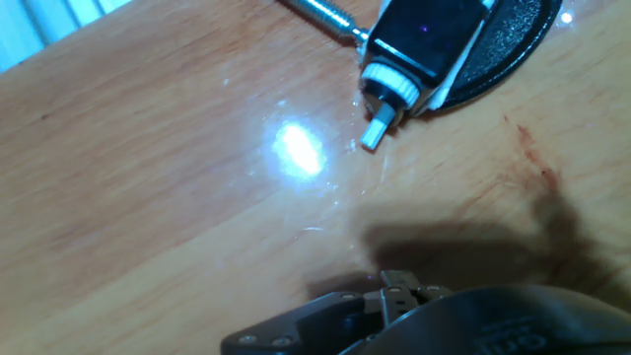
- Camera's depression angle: 87°
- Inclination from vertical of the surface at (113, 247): 90°
